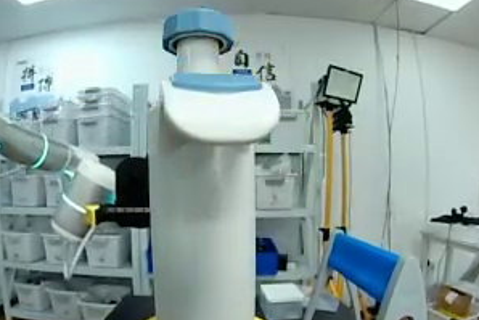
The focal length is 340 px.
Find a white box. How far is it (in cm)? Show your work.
Location: (110, 246)
Opposite edges: (85, 249), (129, 249)
Span in pixels = 129 − 85 = 44 px
Actual span ≈ 31.3 cm
Distance = focal length × actual span / span in pixels = 340 × 31.3 / 44 = 241.9 cm
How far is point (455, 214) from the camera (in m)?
2.107
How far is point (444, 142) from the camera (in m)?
2.625
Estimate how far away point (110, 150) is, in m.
2.212
